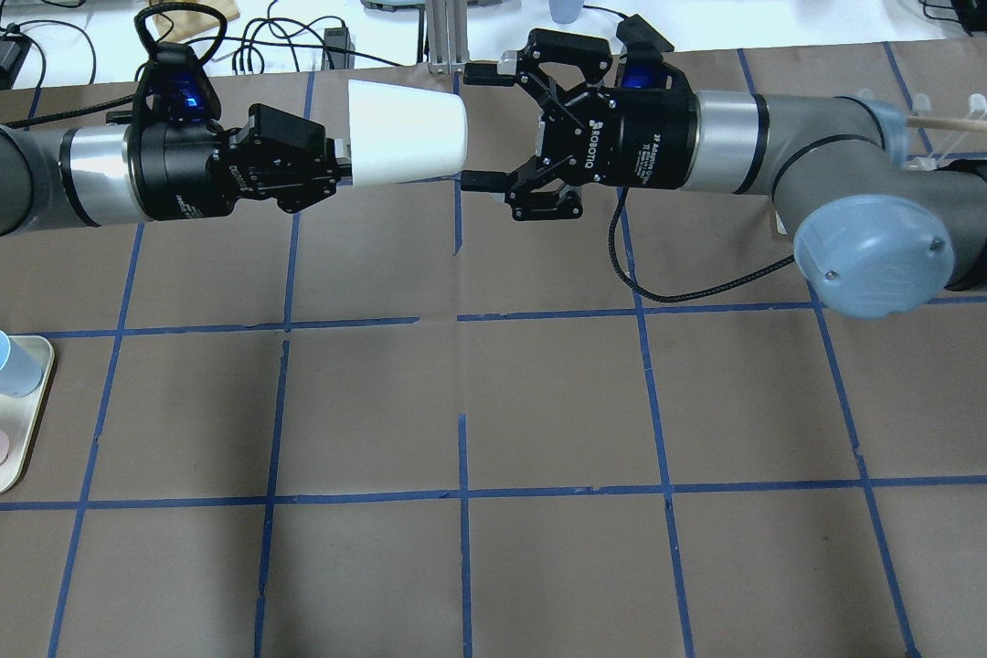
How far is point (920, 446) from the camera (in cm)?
78.2
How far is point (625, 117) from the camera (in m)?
0.463
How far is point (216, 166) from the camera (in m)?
0.479
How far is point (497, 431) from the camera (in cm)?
81.6
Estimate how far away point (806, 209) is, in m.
0.416
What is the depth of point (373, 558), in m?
0.761
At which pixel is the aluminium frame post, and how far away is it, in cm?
(447, 19), 97.0 cm
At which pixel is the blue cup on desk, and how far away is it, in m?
(564, 12), 1.188 m
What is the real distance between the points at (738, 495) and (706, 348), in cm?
19.1
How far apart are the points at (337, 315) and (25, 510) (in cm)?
46.2
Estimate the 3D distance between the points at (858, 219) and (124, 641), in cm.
83.2
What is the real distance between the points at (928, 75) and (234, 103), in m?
1.129
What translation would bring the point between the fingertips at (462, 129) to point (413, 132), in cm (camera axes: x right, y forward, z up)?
-3.6, -5.3, -1.9
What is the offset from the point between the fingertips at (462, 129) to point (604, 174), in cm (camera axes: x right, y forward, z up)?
10.9, -1.2, -3.8
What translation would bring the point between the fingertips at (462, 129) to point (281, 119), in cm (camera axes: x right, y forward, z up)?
-13.1, -4.6, -0.7
